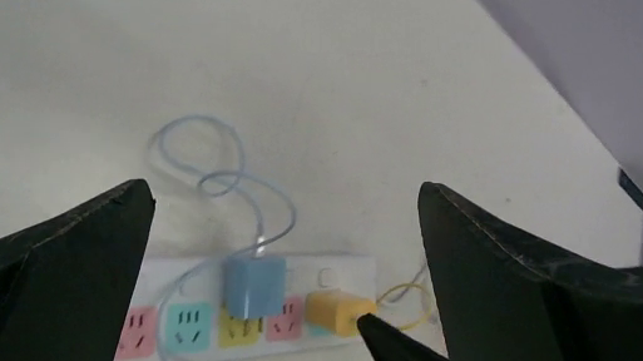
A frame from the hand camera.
> Which half of the photo could you skip when looking for the power strip at (201, 332), left or right? Format: JSON
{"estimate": "right"}
> If a robot sorting these two by position mixed up its rule and ordered them right-to-left instead of left-to-right, which comes first, the yellow plug at (334, 308) or the power strip at (201, 332)? Format: JSON
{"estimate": "the yellow plug"}
